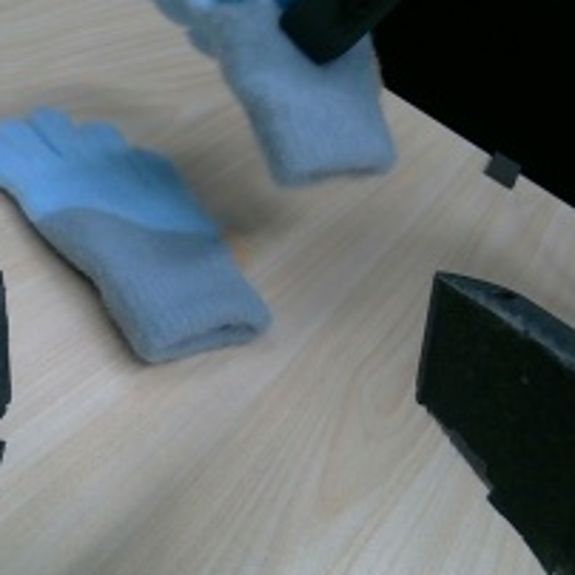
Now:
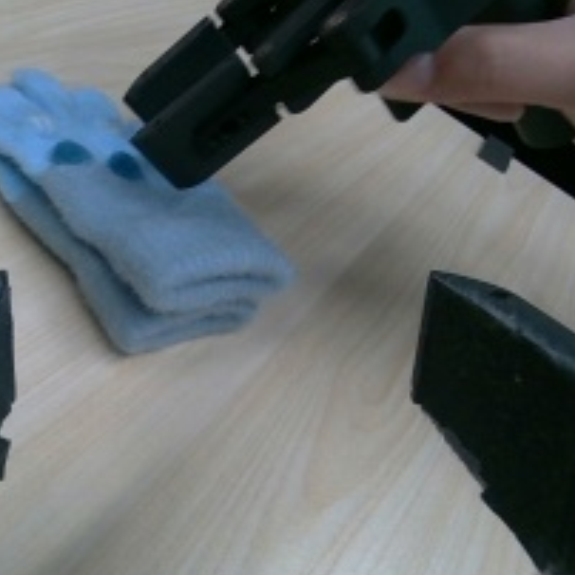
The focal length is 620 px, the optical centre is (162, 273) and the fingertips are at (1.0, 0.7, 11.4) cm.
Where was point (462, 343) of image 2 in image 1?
[468, 344]
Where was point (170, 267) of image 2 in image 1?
[183, 279]
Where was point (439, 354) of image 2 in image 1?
[445, 355]
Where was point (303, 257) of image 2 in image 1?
[314, 272]
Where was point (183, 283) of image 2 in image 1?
[197, 292]
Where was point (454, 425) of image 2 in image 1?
[459, 427]
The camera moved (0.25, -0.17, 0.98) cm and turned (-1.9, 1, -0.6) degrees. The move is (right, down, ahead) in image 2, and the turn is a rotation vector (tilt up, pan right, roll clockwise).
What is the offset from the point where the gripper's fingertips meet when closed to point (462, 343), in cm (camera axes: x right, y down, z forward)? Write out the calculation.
Match in image 1: (468, 344)
Lens distortion: small
Corrected for the turn = (468, 344) rotated by (1.9, -1, 0.6) degrees = (453, 326)
Disparity in y = 326 - 343 = -17 px
Pixels from centre = 326 - 273 = 53 px
Depth = (focal length * move down - pixels from centre * move ahead) / disparity = (620 * (-0.17) - 53 * 0.98) / (-17) = (-105.4 - 51.94) / (-17) = -157.34 / (-17) = 9.3 cm
Right of the camera = (x - centre x) * depth / focal length = (462 - 162) * 9.3 / 620 = 4.5 cm
Down from the camera = (y - centre y) * depth / focal length = (343 - 273) * 9.3 / 620 = 1.1 cm
From the fingertips = (right, down, depth) - fingertips = (4.5, 1.1, 9.3) - (1.0, 0.7, 11.4) = (3.5, 0.4, -2.1) cm
Between the fingers? maybe
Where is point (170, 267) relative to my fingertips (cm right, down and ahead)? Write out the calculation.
Match in image 1: (183, 279)
Lens distortion: small
Corrected for the turn = (183, 279) rotated by (1.9, -1, 0.6) degrees = (172, 259)
Disparity in y = 259 - 267 = -8 px, too small to triangulate
Depth ≈ 17.9 cm
Right of the camera = (x - centre x) * depth / focal length = (170 - 162) * 17.9 / 620 = 0.2 cm
Down from the camera = (y - centre y) * depth / focal length = (267 - 273) * 17.9 / 620 = -0.2 cm
From the fingertips = (right, down, depth) - fingertips = (0.2, -0.2, 17.9) - (1.0, 0.7, 11.4) = (-0.8, -0.9, 6.5) cm
Between the fingers? no
